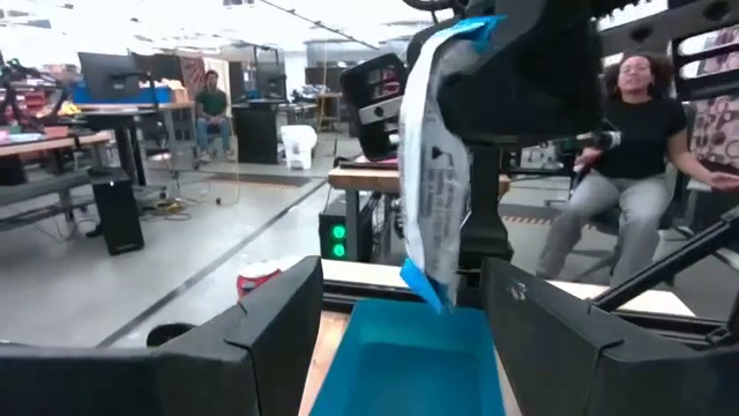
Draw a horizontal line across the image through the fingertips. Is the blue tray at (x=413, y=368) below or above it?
below
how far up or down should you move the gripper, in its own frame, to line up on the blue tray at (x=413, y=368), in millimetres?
318 down
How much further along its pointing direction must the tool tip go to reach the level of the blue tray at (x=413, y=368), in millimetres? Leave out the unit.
308
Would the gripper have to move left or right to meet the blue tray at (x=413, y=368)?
right
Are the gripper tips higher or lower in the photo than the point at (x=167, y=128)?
lower
